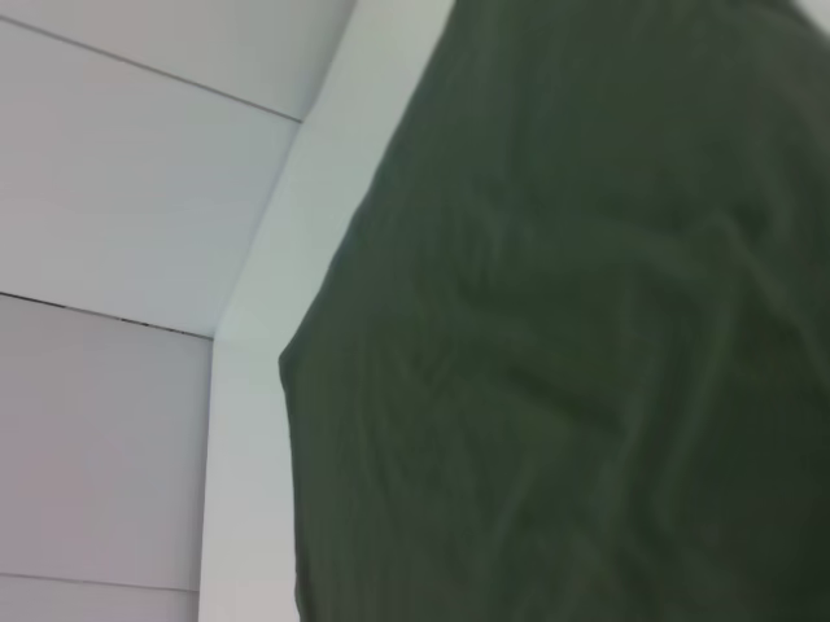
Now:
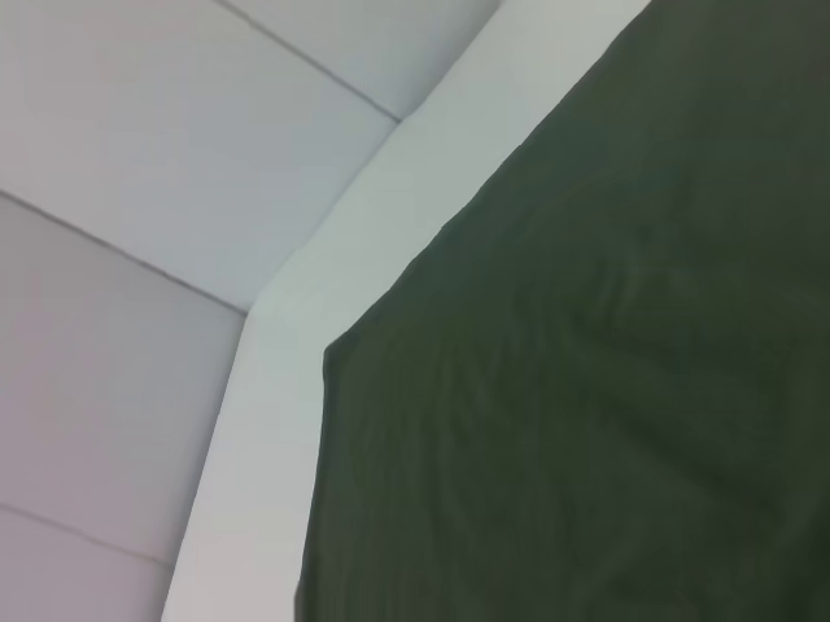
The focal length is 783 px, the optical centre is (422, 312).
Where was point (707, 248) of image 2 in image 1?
[543, 202]
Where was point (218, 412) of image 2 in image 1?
[208, 438]
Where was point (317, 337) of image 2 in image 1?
[270, 346]
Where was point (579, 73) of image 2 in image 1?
[431, 51]
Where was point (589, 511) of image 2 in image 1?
[492, 459]
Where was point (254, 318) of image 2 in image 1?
[220, 341]
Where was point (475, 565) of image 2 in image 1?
[420, 529]
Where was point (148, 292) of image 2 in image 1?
[112, 342]
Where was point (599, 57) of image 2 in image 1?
[443, 33]
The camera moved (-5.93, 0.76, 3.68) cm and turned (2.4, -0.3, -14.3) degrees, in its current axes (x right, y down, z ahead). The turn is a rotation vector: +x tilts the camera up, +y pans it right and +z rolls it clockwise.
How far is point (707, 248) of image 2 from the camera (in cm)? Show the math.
Match in image 1: (543, 202)
Lens distortion: small
With the camera's turn undone = (543, 202) rotated by (-2.4, 0.3, 14.3) degrees = (566, 268)
Parallax in x = 566 - 707 = -141 px
Pixels from centre = 566 - 422 = 144 px
Depth = (focal length * move right - pixels from centre * move ahead) / parallax = (783 * (-5.93) - 144 * 3.68) / (-141) = (-4643.19 - 529.92) / (-141) = -5173.11 / (-141) = 36.7 cm
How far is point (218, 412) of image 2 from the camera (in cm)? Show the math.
Match in image 1: (208, 438)
Lens distortion: small
With the camera's turn undone = (208, 438) rotated by (-2.4, 0.3, 14.3) degrees = (182, 415)
Parallax in x = 182 - 218 = -36 px
Pixels from centre = 182 - 422 = -240 px
Depth = (focal length * move right - pixels from centre * move ahead) / parallax = (783 * (-5.93) - (-240) * 3.68) / (-36) = (-4643.19 - (-883.2)) / (-36) = -3759.99 / (-36) = 104.4 cm
